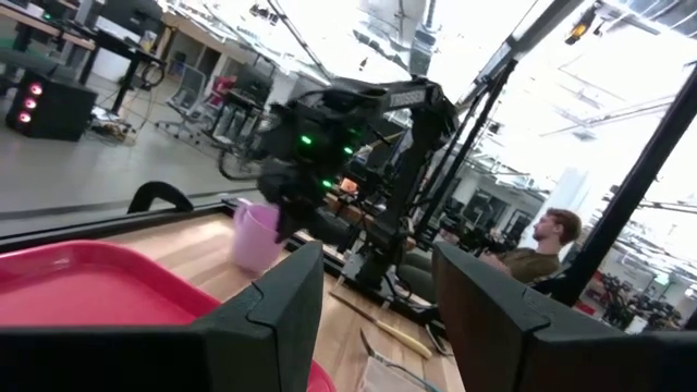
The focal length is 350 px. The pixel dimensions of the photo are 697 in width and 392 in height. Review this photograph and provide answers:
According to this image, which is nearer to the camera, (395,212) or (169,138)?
(395,212)

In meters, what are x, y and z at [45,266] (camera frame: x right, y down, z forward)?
(-0.318, 0.070, 0.364)

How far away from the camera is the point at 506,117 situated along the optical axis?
15.283 ft

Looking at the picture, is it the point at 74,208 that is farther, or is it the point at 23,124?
the point at 23,124

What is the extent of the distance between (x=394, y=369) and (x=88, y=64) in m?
4.177

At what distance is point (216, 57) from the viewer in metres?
5.166

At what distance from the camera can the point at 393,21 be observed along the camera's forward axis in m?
4.552

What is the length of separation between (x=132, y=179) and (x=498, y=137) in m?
4.329

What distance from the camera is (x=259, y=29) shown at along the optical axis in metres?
5.214

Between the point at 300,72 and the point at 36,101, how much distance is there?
3296 mm

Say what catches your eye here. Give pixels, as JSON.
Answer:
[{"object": "person", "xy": [550, 245]}]

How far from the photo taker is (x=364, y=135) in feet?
1.665

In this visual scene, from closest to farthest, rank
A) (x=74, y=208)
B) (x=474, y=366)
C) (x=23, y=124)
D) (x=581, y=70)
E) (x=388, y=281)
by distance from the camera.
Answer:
1. (x=474, y=366)
2. (x=388, y=281)
3. (x=74, y=208)
4. (x=23, y=124)
5. (x=581, y=70)

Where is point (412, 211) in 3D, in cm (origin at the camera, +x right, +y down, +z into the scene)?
(13.1, 2.7, 75.3)

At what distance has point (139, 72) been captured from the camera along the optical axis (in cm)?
424.9

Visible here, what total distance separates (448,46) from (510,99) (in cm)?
107.7

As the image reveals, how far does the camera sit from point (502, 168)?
15.850 ft

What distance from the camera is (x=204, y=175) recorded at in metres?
4.222
